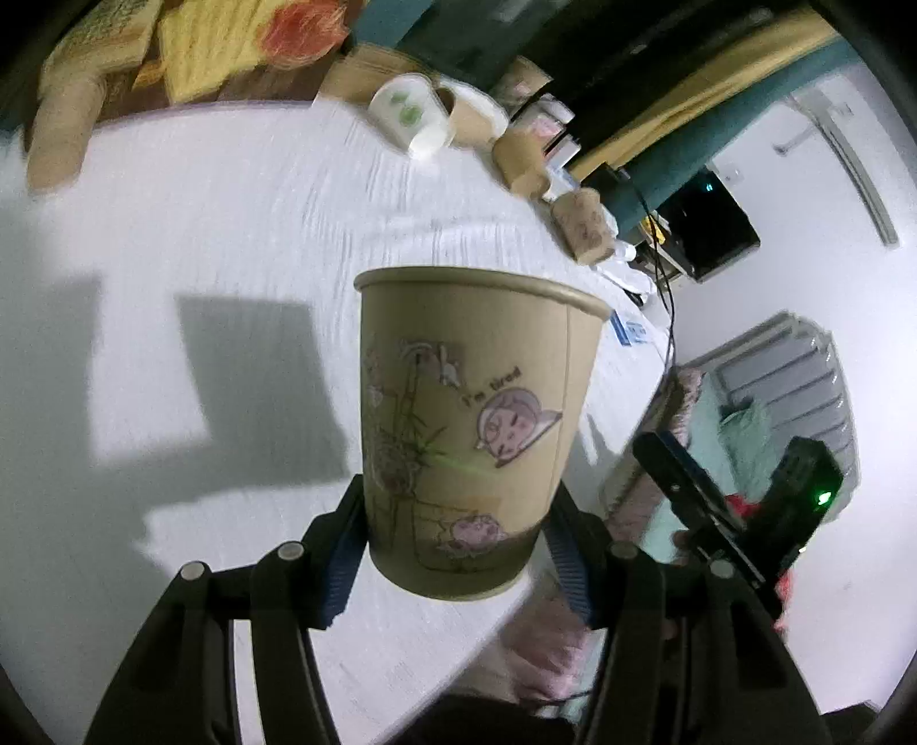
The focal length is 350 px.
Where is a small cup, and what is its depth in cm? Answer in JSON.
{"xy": [475, 373], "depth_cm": 7.1}
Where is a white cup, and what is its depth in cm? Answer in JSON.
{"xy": [406, 107], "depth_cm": 27.4}
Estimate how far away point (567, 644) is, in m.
0.479
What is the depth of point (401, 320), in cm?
7.3
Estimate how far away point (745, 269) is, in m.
1.379
